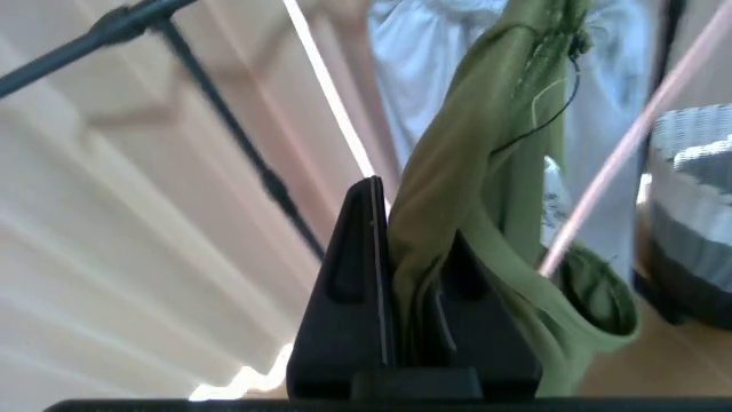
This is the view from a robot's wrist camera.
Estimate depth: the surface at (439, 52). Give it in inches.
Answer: I'd estimate 25 in.
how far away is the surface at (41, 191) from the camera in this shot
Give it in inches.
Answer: Maybe 28 in.
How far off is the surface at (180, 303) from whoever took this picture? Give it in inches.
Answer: I'd say 40 in.
